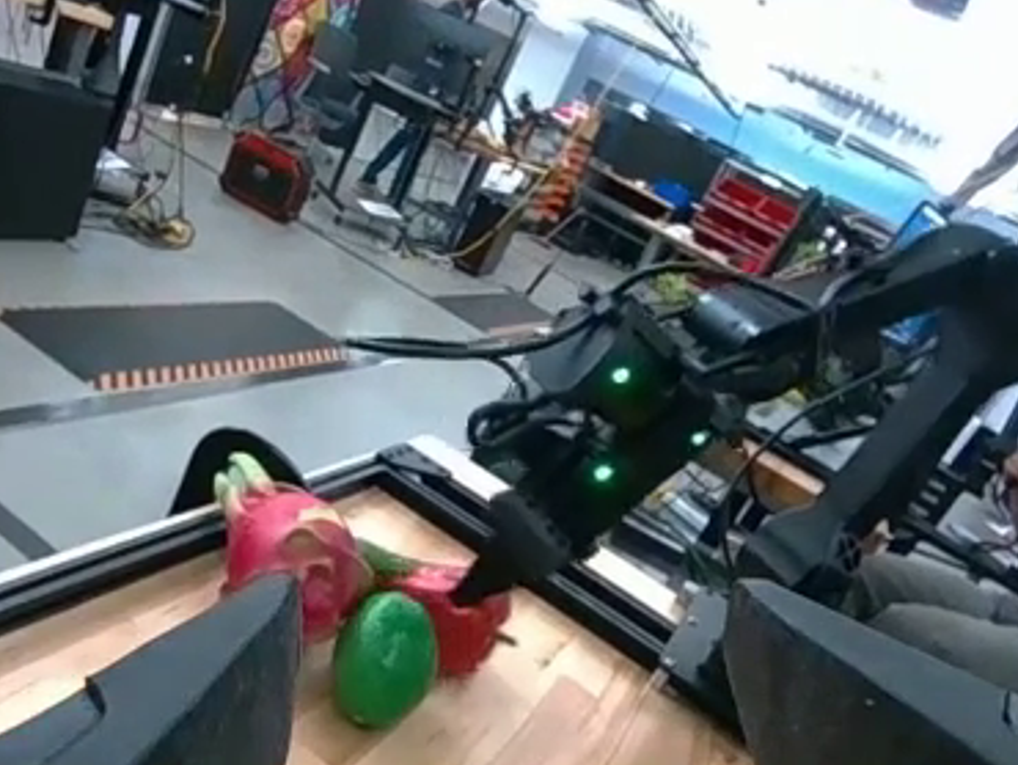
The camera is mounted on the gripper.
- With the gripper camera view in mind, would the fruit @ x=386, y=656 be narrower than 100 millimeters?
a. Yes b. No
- a. Yes
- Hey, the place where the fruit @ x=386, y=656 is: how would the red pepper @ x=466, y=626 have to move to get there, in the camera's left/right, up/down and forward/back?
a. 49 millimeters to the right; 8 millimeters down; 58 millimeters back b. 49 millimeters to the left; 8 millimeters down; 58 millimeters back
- b. 49 millimeters to the left; 8 millimeters down; 58 millimeters back
